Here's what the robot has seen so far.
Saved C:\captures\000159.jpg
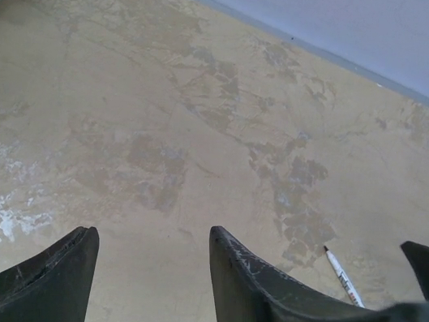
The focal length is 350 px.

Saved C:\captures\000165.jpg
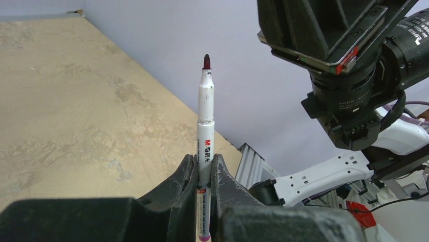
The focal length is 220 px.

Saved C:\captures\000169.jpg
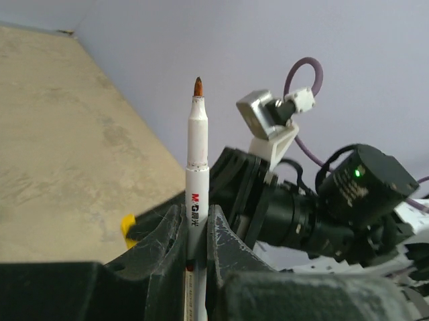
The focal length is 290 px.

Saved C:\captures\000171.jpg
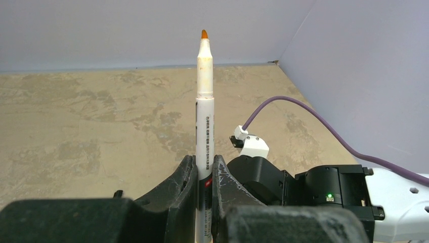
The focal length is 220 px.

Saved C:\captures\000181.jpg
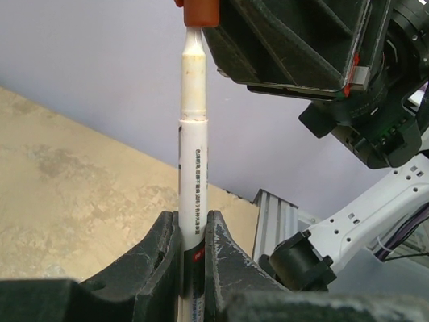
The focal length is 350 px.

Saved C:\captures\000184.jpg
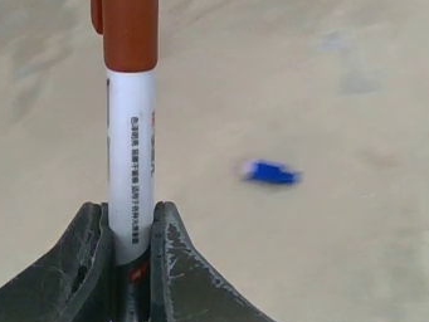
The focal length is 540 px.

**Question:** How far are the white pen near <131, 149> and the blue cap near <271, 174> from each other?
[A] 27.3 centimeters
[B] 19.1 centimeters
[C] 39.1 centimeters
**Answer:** A

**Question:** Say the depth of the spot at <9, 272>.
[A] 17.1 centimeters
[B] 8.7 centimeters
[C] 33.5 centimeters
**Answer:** C

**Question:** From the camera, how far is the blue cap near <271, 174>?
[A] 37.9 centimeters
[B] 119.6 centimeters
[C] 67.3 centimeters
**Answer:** A

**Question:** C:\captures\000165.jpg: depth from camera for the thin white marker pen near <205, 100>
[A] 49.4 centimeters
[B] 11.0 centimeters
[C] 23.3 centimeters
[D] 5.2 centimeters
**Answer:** B

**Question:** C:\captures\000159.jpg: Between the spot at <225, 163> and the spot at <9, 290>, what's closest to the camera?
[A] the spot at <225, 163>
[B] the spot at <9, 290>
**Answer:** B

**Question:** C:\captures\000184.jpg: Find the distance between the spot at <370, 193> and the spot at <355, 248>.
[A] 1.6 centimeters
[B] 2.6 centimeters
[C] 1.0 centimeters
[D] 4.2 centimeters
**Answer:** D

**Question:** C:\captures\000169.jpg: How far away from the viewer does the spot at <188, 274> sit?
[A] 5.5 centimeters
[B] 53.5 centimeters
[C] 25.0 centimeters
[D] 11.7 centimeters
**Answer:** D

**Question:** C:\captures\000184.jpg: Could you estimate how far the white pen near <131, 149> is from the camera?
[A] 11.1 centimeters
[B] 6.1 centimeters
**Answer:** A

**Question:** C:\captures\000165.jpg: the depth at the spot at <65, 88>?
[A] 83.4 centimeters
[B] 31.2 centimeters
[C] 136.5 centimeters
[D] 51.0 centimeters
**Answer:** D

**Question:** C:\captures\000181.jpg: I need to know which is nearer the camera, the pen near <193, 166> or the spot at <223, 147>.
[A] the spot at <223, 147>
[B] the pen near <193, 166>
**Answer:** B

